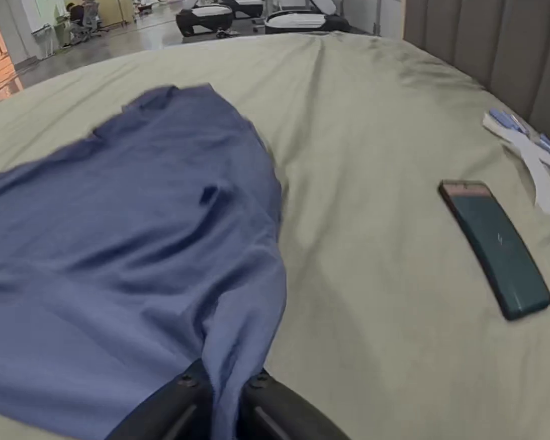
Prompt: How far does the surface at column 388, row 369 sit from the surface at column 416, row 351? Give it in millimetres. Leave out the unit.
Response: 24

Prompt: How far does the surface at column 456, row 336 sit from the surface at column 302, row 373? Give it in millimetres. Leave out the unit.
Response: 115

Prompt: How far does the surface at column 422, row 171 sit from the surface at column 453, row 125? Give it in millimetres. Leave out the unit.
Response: 168

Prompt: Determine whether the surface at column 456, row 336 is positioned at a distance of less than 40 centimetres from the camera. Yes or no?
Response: Yes

